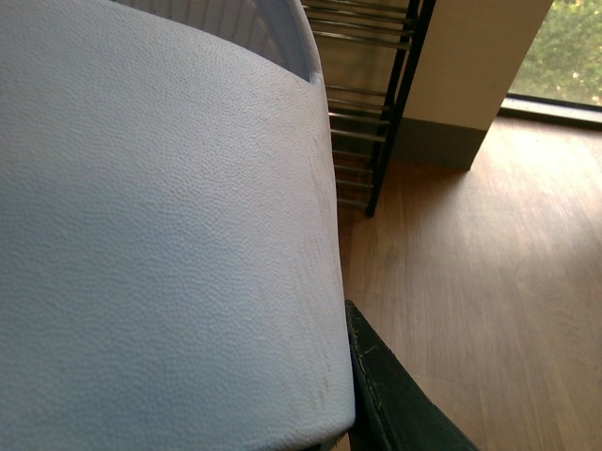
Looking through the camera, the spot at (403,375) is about 7 centimetres away.
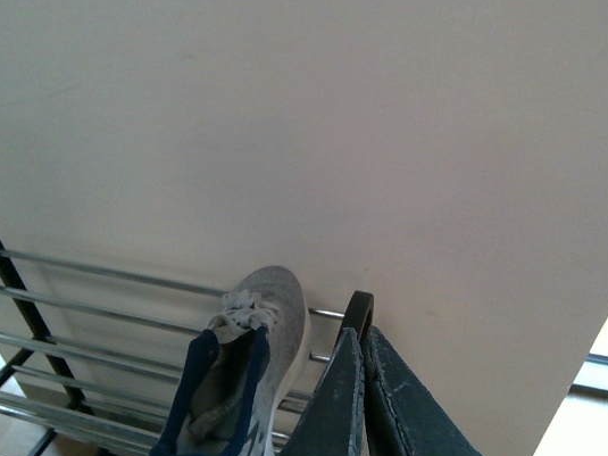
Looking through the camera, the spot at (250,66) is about 40 centimetres away.
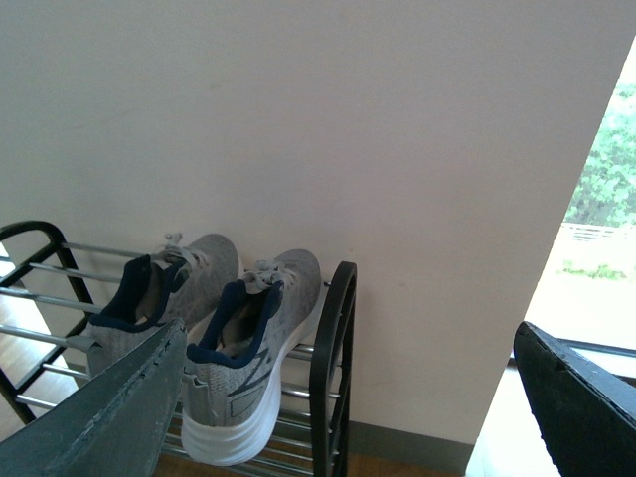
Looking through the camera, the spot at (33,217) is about 66 centimetres away.
